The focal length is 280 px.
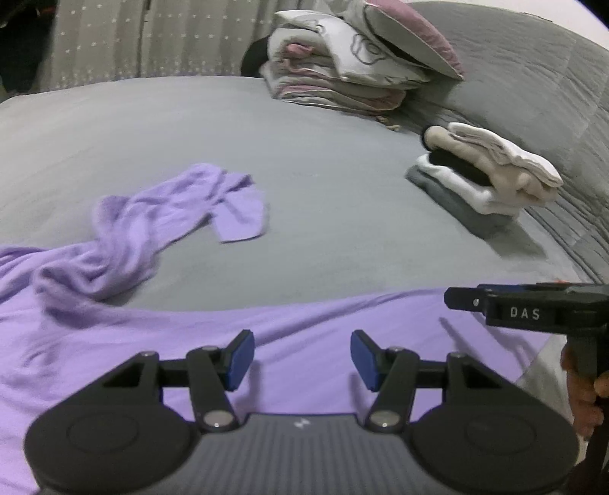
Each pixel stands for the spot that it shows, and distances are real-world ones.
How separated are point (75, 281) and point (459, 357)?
230mm

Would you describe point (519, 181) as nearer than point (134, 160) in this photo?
Yes

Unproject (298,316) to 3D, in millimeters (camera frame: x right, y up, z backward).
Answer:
(-3, -36, -208)

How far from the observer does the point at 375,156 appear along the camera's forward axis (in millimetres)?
550

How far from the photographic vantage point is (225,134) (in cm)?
46.6

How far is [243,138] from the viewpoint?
0.463m

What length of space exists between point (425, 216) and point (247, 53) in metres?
1.772

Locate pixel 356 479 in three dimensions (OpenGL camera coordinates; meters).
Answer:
(0.010, -0.040, -0.042)

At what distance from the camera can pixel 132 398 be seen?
0.198 feet

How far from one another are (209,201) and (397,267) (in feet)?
0.687

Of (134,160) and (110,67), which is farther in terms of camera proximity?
(110,67)

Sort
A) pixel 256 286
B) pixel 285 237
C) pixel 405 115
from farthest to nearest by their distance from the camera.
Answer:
pixel 405 115
pixel 285 237
pixel 256 286

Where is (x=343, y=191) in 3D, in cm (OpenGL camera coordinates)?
(5.9, 10.7, -38.6)

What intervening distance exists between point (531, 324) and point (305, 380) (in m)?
0.146

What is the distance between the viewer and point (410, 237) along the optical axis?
0.337 m

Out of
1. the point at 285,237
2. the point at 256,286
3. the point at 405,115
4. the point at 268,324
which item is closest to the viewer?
the point at 268,324

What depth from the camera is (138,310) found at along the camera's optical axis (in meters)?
0.181

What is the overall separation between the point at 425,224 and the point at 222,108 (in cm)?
56.0

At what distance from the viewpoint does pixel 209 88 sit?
82.0 centimetres

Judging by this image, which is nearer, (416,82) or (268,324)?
(268,324)

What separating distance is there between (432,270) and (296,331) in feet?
0.605

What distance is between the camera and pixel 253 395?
15.8 cm

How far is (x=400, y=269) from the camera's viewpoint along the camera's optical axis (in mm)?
282
